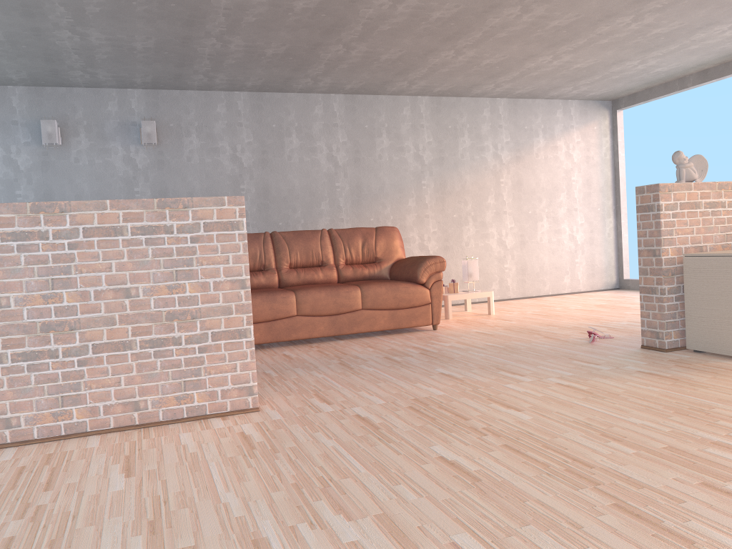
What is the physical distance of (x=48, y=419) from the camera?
2.80 metres

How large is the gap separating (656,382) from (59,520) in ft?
9.00

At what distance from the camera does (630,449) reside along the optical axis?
2.26 metres

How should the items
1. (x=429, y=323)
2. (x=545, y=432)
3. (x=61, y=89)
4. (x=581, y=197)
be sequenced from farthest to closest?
(x=581, y=197), (x=61, y=89), (x=429, y=323), (x=545, y=432)

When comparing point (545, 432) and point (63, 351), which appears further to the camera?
point (63, 351)

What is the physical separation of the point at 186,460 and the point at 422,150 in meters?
5.55

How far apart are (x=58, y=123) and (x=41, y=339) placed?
4.02m

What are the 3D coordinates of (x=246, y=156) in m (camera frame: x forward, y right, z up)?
(6.69, -1.26, 1.24)

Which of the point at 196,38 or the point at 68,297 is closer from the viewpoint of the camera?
the point at 68,297

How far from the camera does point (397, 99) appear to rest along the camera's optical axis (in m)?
7.26

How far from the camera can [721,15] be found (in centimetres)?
514

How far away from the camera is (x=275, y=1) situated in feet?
14.1

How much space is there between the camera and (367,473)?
2.18m

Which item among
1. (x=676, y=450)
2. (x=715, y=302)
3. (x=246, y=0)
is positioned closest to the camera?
(x=676, y=450)

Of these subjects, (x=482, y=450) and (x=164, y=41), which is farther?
(x=164, y=41)

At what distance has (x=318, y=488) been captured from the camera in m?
2.07

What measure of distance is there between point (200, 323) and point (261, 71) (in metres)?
3.66

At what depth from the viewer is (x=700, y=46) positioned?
599 centimetres

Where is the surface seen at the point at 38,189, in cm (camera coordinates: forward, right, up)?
(604, -311, 81)

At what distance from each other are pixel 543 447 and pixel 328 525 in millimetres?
938

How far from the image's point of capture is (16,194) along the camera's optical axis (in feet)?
19.6

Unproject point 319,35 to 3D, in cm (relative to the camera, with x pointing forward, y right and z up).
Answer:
(504, -37, 190)

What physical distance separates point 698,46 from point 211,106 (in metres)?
4.80
